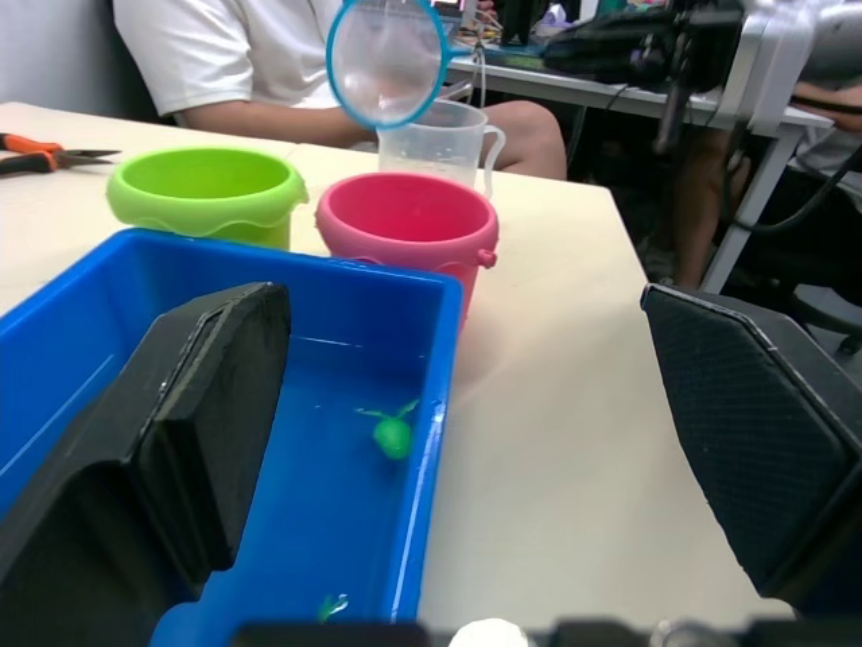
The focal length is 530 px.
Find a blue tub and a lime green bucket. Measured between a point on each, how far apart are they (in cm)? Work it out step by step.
Blue tub: at (340, 515), depth ≈ 22.4 cm
Lime green bucket: at (229, 205), depth ≈ 29.2 cm
Gap across the image ≈ 16.5 cm
Depth gap = 29.2 - 22.4 = 6.8 cm
Distance = √(gap across the image² + depth gap²) = √(16.5² + 6.8²) = 17.8 cm
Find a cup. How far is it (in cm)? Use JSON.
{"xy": [441, 144], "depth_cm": 40.9}
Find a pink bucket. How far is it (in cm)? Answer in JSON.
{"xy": [428, 223], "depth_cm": 35.8}
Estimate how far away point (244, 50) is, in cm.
80.2
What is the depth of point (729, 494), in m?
0.073
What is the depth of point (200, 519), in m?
0.064
